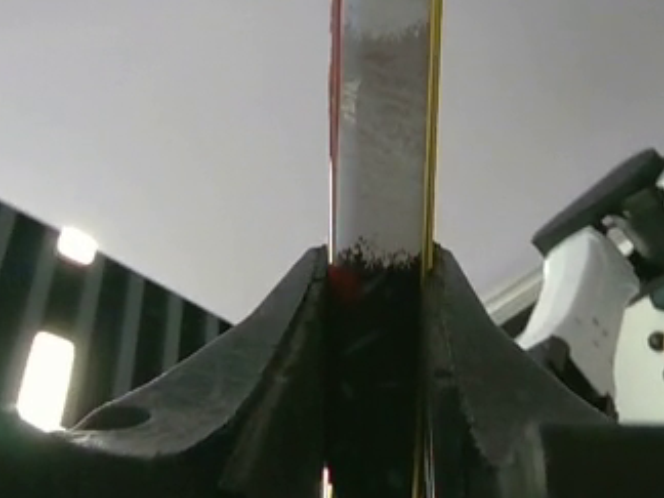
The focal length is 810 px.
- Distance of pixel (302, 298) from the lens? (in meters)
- 0.114 m or so.
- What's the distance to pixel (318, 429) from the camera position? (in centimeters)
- Its depth is about 11.7 cm.
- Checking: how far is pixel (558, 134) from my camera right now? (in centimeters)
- Estimated at 82.8 cm.
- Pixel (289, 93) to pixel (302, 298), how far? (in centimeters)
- Straight line: 67.3 cm.
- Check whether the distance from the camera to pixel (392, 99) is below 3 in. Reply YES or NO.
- NO
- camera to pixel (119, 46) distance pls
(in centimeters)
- 72.0 cm.
